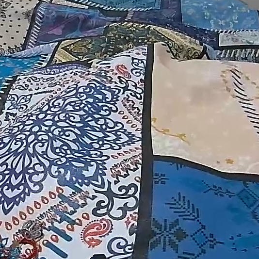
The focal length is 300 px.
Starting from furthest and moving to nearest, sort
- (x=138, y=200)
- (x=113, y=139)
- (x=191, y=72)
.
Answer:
(x=191, y=72) → (x=113, y=139) → (x=138, y=200)

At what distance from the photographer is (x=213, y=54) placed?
1.500ft

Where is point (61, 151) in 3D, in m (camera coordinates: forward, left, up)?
(0.193, 0.044, -0.014)

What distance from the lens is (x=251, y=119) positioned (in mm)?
263

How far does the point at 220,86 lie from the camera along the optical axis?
0.301m

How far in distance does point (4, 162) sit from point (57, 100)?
0.233 feet

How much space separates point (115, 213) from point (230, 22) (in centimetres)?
59.9

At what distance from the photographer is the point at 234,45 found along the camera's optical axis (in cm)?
53.6

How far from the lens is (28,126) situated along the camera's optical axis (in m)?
0.206

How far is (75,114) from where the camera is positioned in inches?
8.65

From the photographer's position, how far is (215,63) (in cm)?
34.4

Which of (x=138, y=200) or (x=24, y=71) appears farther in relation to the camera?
(x=24, y=71)

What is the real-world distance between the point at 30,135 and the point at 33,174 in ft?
0.117

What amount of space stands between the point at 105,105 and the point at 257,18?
578 mm

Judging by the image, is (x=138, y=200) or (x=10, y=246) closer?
(x=10, y=246)

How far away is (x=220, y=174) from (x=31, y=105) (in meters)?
0.205

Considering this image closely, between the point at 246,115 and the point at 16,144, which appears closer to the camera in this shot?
the point at 16,144

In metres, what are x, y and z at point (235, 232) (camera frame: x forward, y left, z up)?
(0.149, -0.060, -0.051)

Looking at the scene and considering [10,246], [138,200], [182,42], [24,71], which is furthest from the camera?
[182,42]

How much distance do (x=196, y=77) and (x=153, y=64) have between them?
0.157 ft

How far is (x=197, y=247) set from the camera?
13.8cm

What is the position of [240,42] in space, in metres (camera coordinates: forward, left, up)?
(0.539, -0.222, 0.173)

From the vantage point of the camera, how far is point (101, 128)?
0.219 metres
